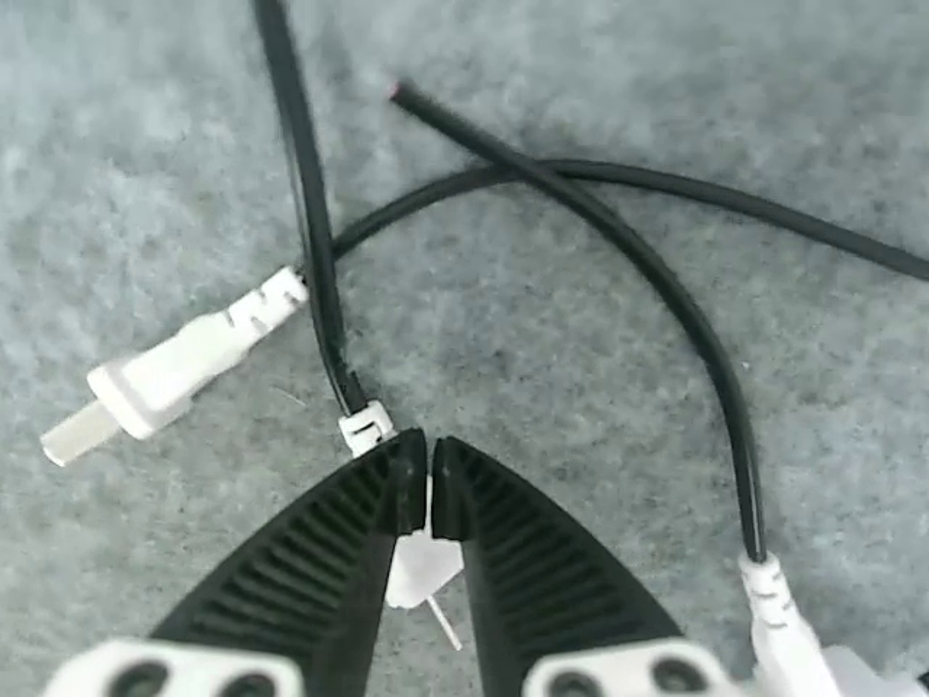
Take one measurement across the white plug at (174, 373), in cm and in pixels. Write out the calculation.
True size ≈ 4.9 cm
Opposite edges: (43, 444), (295, 310)
Size in the image = √((295 − 43)² + (444 − 310)²) = 285 px
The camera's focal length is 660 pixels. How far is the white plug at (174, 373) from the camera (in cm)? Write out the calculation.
Distance from the camera = focal length × true size / size in the image = 660 × 4.9 / 285 = 11.3 cm
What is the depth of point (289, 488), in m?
0.142
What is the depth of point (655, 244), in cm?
12.9
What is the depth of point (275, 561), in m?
0.093
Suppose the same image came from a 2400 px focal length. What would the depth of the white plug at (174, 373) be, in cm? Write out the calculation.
Distance from the camera = focal length × true size / size in the image = 2400 × 4.9 / 285 = 41.3 cm
